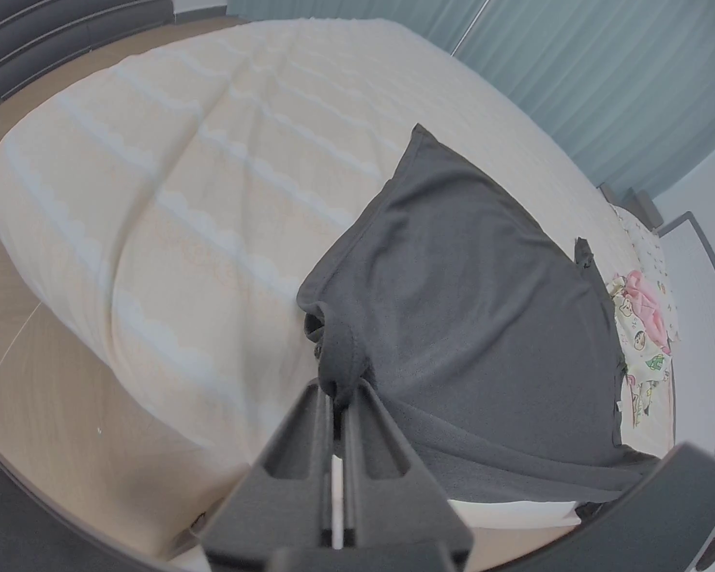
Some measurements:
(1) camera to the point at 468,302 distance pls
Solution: 23.3 centimetres or so.
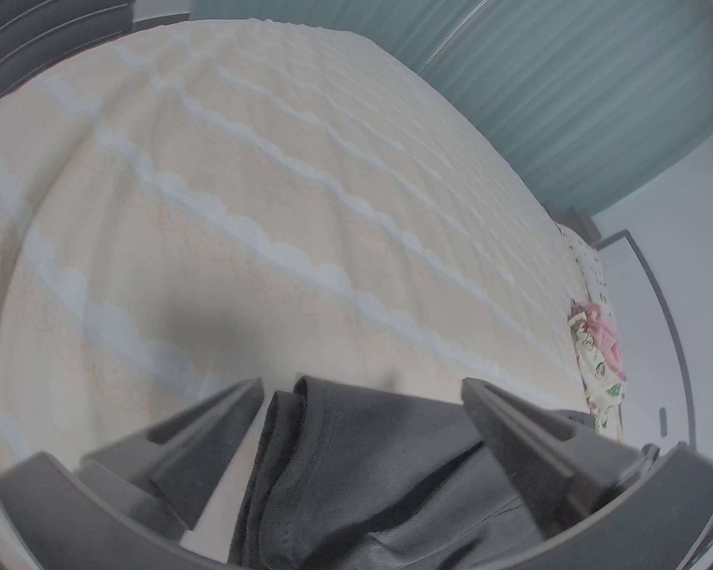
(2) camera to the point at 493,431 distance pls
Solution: 6.9 centimetres or so.
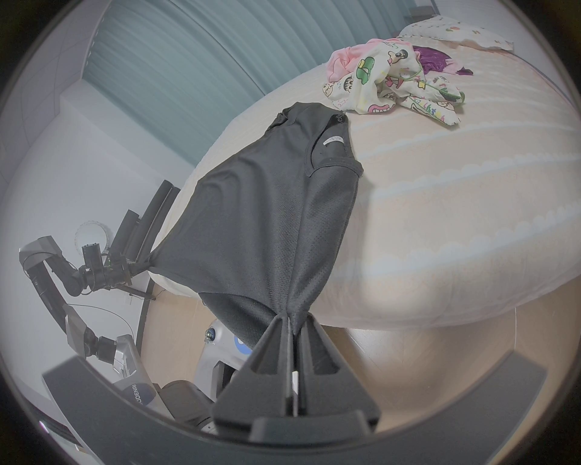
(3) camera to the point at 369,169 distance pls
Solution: 17.3 centimetres or so.
